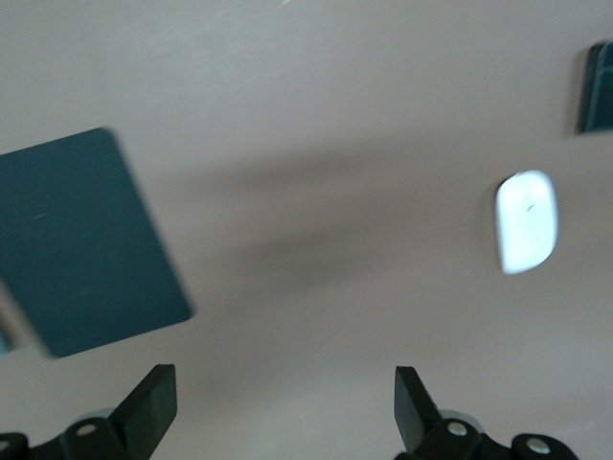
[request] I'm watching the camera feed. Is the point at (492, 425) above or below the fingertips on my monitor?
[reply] below
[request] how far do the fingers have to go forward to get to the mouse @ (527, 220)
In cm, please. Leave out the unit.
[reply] 24.0
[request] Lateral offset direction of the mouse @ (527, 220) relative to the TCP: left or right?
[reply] right
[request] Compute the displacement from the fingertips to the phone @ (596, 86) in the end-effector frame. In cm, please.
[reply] right by 29.0 / up by 18.8 / forward by 21.3
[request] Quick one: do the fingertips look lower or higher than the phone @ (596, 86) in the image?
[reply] lower
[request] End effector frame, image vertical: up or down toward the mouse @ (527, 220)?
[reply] up
